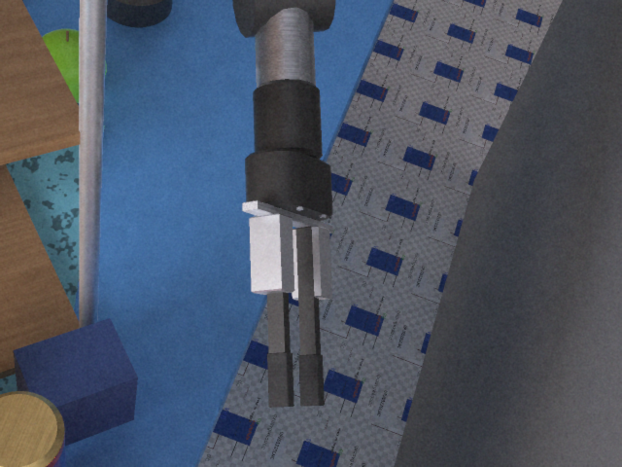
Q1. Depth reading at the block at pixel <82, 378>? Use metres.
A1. About 0.66 meters.

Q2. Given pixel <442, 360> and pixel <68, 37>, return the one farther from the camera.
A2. Pixel <442, 360>.

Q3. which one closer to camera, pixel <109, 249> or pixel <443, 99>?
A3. Pixel <109, 249> is the nearer one.

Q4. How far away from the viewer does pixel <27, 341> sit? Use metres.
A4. Maybe 0.73 meters.

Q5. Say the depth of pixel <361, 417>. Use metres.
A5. 1.76 meters.

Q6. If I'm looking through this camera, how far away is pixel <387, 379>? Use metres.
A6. Depth: 1.81 meters.

